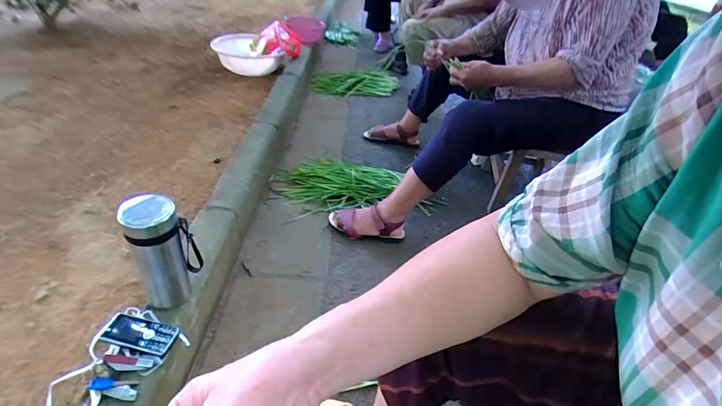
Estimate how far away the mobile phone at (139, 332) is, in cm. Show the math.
Edge pixels: (107, 326), (173, 343)
Physical size across the line of sight ≈ 12.5 cm
Apparent size = √((173 - 107)² + (343 - 326)²) = 68 px
Focal length ≈ 360 px
Distance from the camera = focal length · physical size / apparent size = 360 · 12.5 / 68 = 66.2 cm
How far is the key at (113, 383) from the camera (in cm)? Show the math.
Edge pixels: (89, 384), (137, 383)
Physical size across the line of sight ≈ 8.0 cm
Apparent size = √((137 - 89)² + (384 - 383)²) = 48 px
Distance from the camera = focal length · physical size / apparent size = 360 · 8.0 / 48 = 60.0 cm
